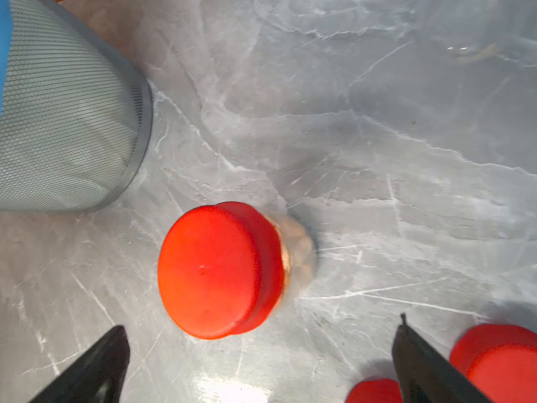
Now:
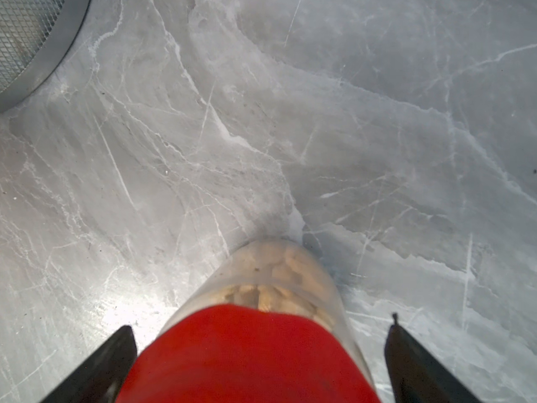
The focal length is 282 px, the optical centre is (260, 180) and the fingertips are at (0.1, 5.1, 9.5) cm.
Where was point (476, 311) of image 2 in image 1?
[406, 222]
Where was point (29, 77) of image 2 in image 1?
[128, 173]
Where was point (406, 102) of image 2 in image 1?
[325, 113]
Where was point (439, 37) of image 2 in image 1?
[333, 71]
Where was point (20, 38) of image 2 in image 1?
[123, 153]
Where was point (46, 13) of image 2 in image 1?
[132, 137]
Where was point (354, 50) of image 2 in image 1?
[289, 96]
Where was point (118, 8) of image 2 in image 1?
[165, 122]
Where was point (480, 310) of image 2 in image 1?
[409, 220]
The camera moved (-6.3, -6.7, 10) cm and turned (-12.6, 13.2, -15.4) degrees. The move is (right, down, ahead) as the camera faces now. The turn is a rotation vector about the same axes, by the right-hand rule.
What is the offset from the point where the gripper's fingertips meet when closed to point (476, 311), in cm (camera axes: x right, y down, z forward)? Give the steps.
Match in image 1: (406, 222)
Lens distortion: small
Without the rotation = (406, 222) rotated by (12.6, -13.2, 15.4) degrees = (323, 185)
Shift in x = 323 − 476 = -153 px
Pixels from centre = 323 − 260 = 63 px
Depth = (focal length × move right − pixels from centre × move ahead) / shift = (282 × (-6.3) − 63 × 10) / (-153) = (-1776.6 − 630) / (-153) = -2406.6 / (-153) = 15.7 cm
Right of the camera ≈ 12.0 cm
Down from the camera ≈ 6.9 cm
From the fingertips = (right, down, depth) − fingertips = (12.0, 6.9, 15.7) − (0.1, 5.1, 9.5) = (11.9, 1.8, 6.2) cm
Would closing now pinch that exact spot? no
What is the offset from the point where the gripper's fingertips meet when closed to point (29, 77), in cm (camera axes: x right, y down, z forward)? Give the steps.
Match in image 1: (128, 173)
Lens distortion: small, but non-square pixels can throw off triangulation
Depth by eye ≈ 19.1 cm
Right of the camera ≈ -15.7 cm
Down from the camera ≈ -6.5 cm
From the fingertips = (right, down, depth) − fingertips = (-15.7, -6.5, 19.1) − (0.1, 5.1, 9.5) = (-15.8, -11.6, 9.6) cm
Would closing now pinch that exact spot? no
